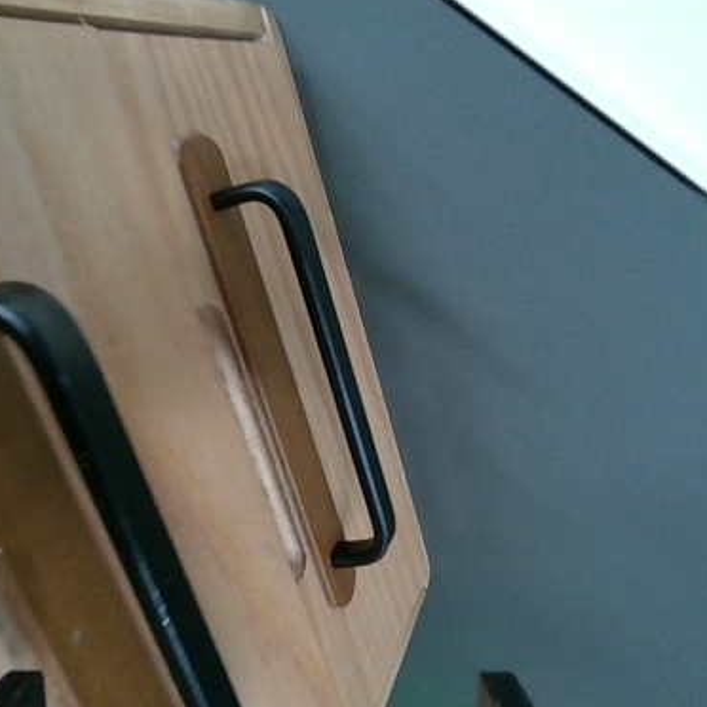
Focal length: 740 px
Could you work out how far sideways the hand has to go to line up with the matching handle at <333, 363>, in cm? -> 2.2 right
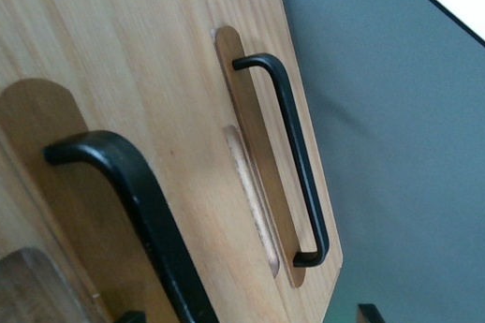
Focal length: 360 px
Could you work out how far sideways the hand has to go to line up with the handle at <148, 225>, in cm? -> 2.9 left
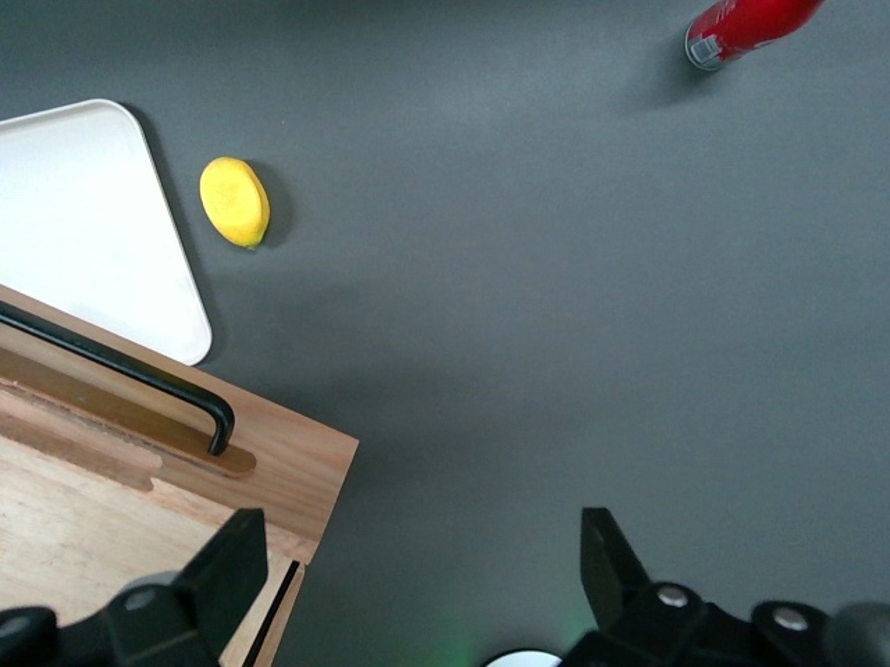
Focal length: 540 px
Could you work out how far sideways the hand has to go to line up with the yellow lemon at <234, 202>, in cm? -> 19.3 left
